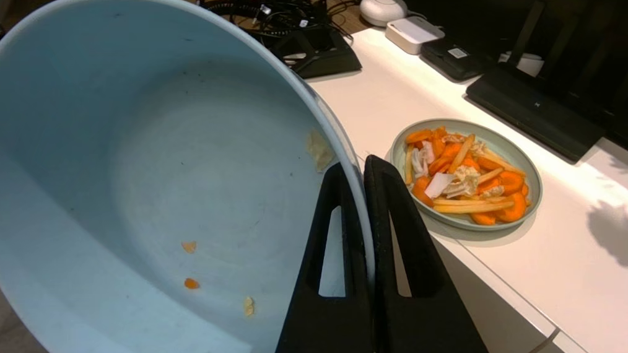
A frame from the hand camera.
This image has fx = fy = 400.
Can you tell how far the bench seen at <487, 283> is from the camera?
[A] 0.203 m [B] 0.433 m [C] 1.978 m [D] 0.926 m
B
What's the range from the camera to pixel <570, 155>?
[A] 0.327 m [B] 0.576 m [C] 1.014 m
B
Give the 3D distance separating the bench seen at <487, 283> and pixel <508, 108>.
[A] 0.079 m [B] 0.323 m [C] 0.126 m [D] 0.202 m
B
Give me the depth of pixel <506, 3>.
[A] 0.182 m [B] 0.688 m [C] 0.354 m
B
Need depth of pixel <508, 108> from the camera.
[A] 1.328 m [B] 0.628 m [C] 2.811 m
B
